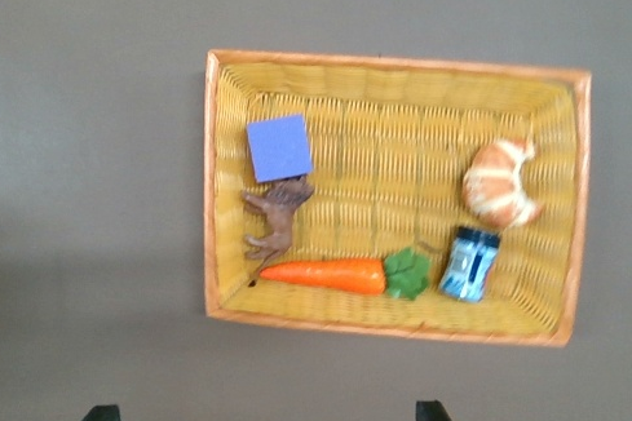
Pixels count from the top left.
Query: Jaw opening for the cube at pixel x=279, y=147? Measure in centimeters.
Result: 6.0 centimetres wide.
Query: How far is the cube at pixel x=279, y=147 from me, looking through this camera? Measure in centimeters.
Result: I'd estimate 51.3 centimetres.
Query: need width of the basket at pixel x=397, y=128
Measure in centimeters.
Result: Best guess: 39.4 centimetres.
Query: Tell me how far into the scene the basket at pixel x=397, y=128 sits, measured from the camera. Measure in centimeters.
Result: About 56.8 centimetres from the camera.
Query: How far off is the croissant at pixel x=495, y=196 from whoever took this picture? Measure in centimeters.
Result: Around 52.9 centimetres.
